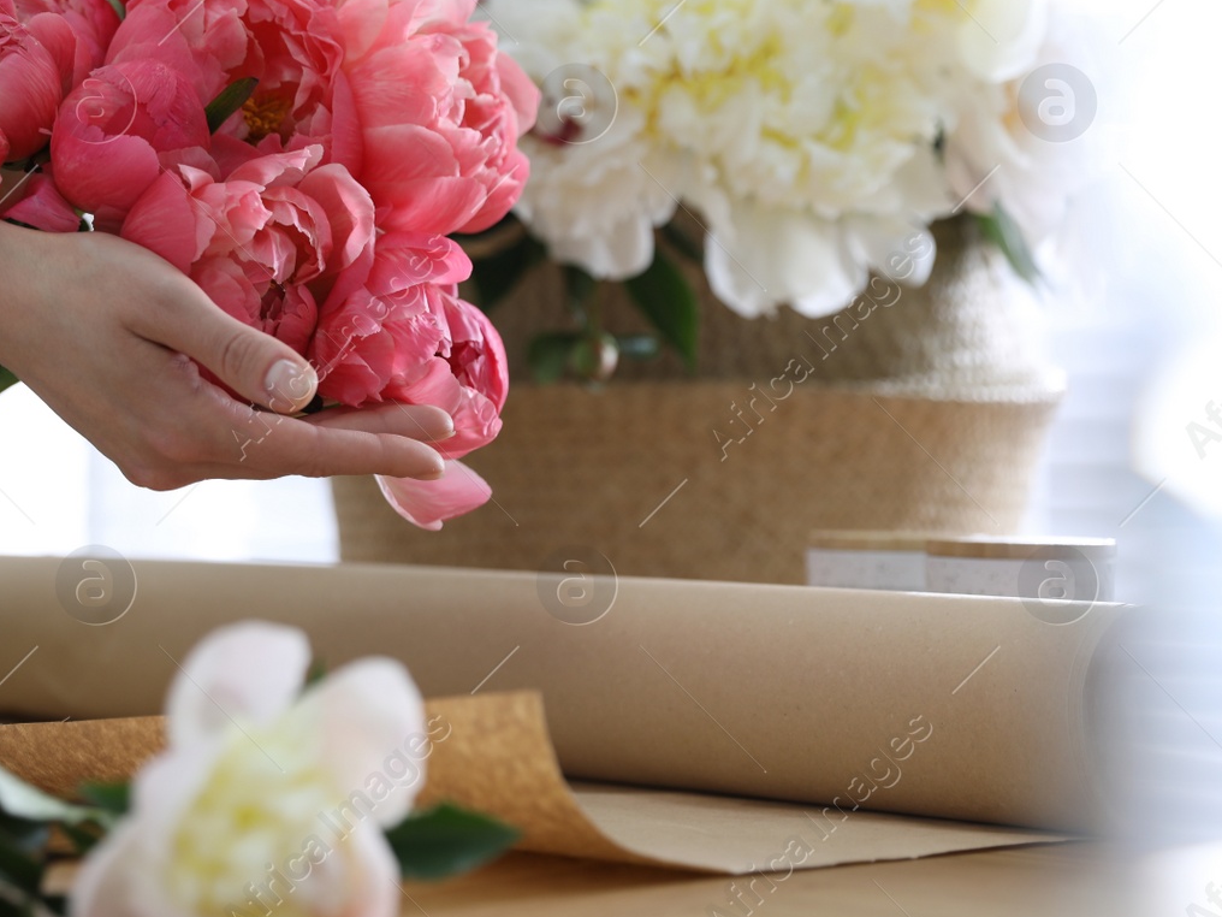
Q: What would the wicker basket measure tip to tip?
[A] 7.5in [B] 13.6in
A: [B] 13.6in
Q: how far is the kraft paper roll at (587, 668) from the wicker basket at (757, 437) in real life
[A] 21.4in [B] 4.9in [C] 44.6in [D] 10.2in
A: [D] 10.2in
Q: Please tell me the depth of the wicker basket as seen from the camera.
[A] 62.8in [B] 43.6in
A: [B] 43.6in
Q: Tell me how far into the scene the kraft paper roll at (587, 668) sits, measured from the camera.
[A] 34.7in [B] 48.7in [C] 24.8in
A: [A] 34.7in
